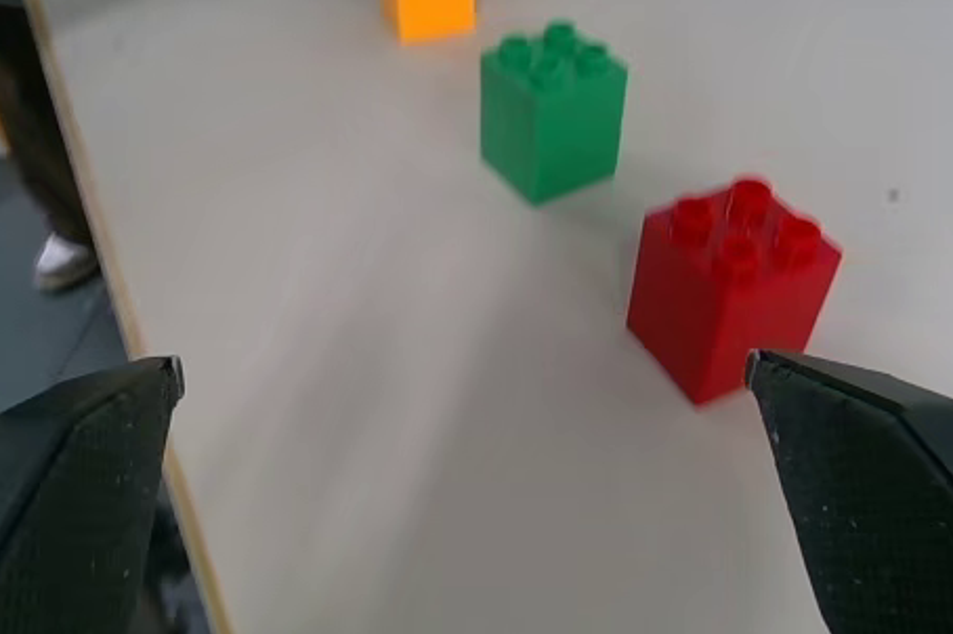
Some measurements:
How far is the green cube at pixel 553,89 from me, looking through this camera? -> 22.6 centimetres
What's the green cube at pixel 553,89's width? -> 4.1 centimetres
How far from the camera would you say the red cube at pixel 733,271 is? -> 16.9 centimetres
